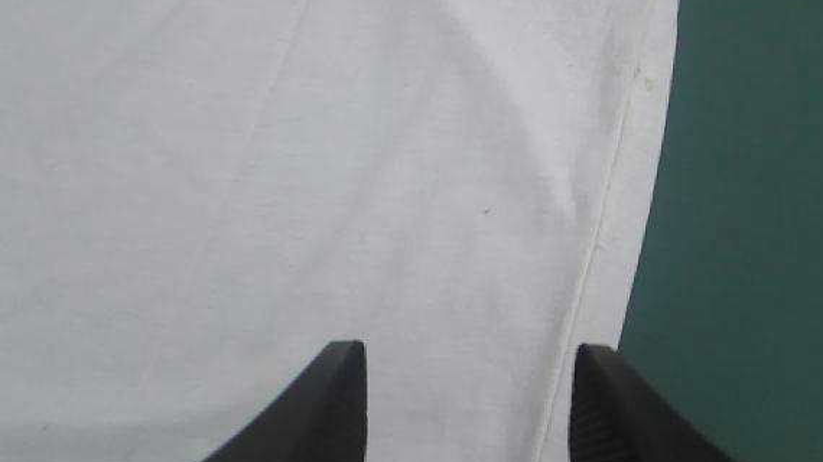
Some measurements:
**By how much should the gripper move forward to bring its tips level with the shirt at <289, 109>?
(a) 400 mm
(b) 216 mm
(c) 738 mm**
b

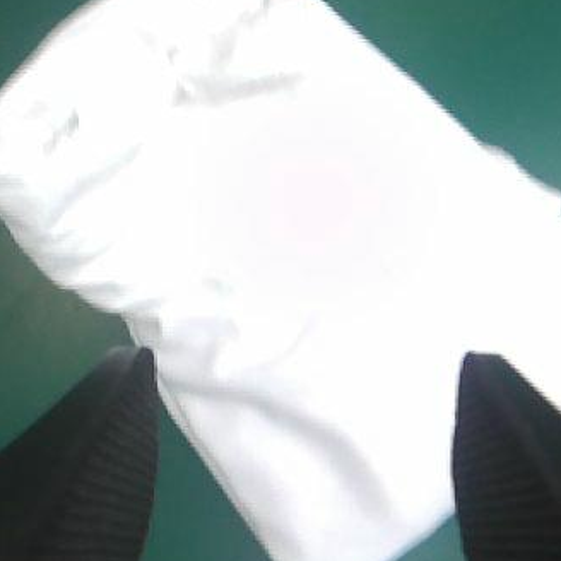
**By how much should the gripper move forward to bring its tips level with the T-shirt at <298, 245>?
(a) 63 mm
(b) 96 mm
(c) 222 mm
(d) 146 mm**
c

